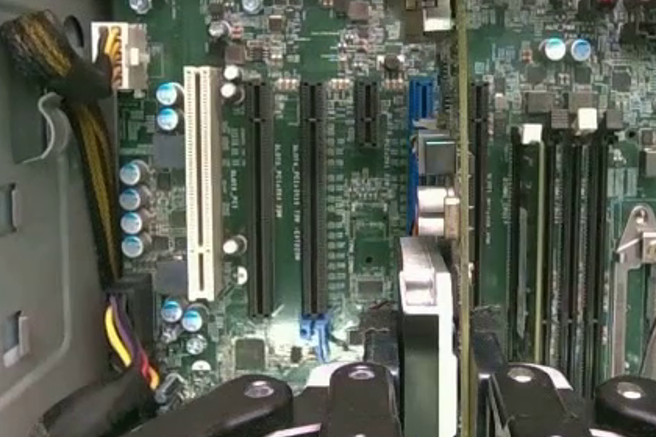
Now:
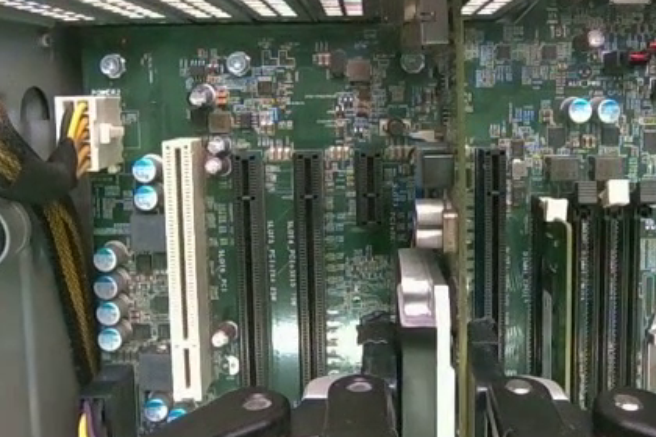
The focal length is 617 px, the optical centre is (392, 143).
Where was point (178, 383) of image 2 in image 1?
[193, 284]
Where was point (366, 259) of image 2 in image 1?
[362, 181]
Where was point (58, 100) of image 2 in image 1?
[94, 26]
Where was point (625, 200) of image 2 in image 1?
[593, 127]
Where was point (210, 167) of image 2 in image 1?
[225, 92]
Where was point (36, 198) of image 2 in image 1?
[79, 100]
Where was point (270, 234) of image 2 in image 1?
[278, 157]
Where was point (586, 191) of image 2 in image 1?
[558, 117]
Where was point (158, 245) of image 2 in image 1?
[177, 162]
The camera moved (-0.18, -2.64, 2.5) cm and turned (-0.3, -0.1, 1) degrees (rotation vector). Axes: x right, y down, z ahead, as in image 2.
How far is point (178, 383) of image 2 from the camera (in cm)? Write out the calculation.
Same point in image 1: (193, 284)
Lens distortion: small
With the camera's turn undone = (193, 284) rotated by (0.3, 0.1, -1) degrees = (197, 284)
Shift in y = 284 - 383 = -99 px
Pixels from centre = 284 - 143 = 141 px
Depth = (focal length × move down - pixels from centre × move ahead) / shift = (617 × (-2.64) - 141 × 2.5) / (-99) = (-1628.88 - 352.5) / (-99) = -1981.38 / (-99) = 20.0 cm
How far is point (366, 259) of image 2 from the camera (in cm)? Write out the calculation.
Same point in image 1: (362, 181)
Lens distortion: small
With the camera's turn undone = (362, 181) rotated by (0.3, 0.1, -1) degrees = (364, 178)
Shift in y = 178 - 259 = -81 px
Pixels from centre = 178 - 143 = 35 px
Depth = (focal length × move down - pixels from centre × move ahead) / shift = (617 × (-2.64) - 35 × 2.5) / (-81) = (-1628.88 - 87.5) / (-81) = -1716.38 / (-81) = 21.2 cm
